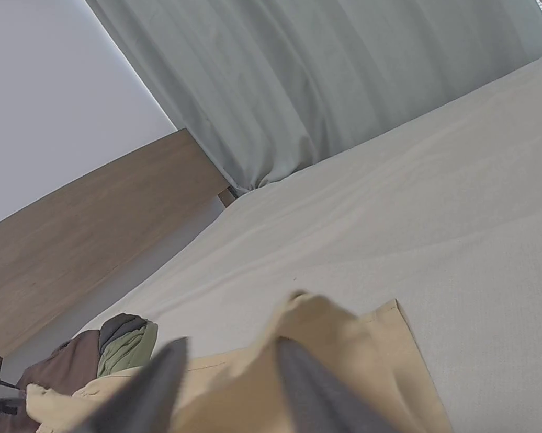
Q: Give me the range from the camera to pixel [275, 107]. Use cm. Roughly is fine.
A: 105
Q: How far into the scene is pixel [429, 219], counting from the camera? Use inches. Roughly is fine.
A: 13
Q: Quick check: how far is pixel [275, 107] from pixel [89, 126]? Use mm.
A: 848
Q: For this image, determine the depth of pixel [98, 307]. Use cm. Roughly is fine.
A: 84
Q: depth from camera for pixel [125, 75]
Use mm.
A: 1211
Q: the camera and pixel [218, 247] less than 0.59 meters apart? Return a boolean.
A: false
